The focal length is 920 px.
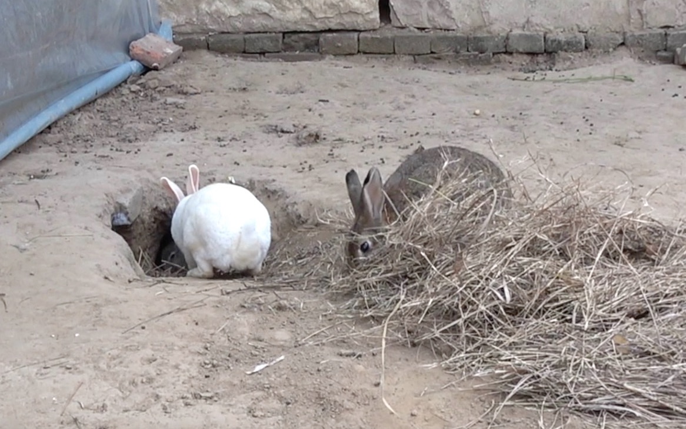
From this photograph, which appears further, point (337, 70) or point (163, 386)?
point (337, 70)

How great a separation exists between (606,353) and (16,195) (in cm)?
338

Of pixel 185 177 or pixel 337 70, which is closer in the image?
pixel 185 177

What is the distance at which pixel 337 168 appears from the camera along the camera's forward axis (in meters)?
5.57

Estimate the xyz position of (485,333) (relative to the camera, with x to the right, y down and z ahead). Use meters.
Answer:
(0.50, 0.42, 3.21)

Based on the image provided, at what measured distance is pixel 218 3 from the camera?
8.40m

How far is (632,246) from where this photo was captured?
12.1 ft

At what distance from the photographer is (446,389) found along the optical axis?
2.94m

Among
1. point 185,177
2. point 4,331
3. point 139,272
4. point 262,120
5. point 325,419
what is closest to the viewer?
point 325,419

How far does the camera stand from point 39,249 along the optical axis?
13.7ft

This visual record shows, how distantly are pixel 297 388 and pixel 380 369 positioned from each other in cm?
29

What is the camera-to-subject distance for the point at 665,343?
9.83 ft

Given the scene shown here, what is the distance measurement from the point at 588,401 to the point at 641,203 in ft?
6.66

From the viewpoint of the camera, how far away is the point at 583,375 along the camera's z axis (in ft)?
9.45

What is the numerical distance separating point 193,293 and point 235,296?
0.58ft

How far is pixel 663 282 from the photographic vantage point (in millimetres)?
3355

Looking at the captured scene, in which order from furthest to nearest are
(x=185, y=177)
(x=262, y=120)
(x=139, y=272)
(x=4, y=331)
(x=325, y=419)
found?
(x=262, y=120) → (x=185, y=177) → (x=139, y=272) → (x=4, y=331) → (x=325, y=419)

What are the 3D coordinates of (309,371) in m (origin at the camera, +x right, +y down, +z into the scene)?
(-0.11, 0.53, 3.08)

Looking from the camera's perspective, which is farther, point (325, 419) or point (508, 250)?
point (508, 250)

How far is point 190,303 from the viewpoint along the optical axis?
11.9 feet

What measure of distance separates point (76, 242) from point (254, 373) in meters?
1.58

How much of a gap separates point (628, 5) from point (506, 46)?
110cm

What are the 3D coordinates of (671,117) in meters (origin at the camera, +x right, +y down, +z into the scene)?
(2.29, -0.68, 6.38)
